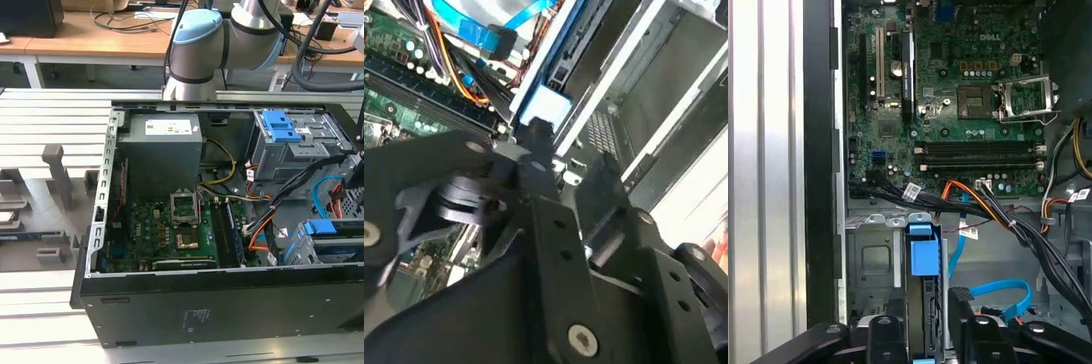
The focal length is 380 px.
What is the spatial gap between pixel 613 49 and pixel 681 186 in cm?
26.7

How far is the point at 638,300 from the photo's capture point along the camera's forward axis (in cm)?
8.9

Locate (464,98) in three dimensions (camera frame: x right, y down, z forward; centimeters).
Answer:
(-7.7, -7.9, 35.5)

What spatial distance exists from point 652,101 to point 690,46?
0.05 m

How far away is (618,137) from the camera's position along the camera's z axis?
324 millimetres

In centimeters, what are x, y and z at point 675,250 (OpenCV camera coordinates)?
(4.1, 2.2, 11.9)

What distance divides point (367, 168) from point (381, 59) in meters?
0.30

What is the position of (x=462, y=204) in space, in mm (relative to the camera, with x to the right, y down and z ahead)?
(-23, 6, 102)

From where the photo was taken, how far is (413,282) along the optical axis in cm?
43.0

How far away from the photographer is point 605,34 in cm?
19.9

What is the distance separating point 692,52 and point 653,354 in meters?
0.24

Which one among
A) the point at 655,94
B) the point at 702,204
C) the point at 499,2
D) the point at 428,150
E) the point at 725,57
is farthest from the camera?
the point at 702,204

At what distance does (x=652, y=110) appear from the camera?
0.960ft

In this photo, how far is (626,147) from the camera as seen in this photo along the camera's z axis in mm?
307

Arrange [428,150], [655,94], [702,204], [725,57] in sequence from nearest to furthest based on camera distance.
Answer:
1. [428,150]
2. [725,57]
3. [655,94]
4. [702,204]

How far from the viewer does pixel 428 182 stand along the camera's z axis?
0.290 feet

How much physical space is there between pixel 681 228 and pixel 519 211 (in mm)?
404

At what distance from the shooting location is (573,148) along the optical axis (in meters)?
0.26

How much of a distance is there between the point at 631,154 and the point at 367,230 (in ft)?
0.82

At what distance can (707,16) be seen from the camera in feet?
0.65

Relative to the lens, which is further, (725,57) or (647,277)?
(725,57)

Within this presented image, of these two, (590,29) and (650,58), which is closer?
(590,29)

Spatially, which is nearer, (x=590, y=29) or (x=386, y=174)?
(x=386, y=174)
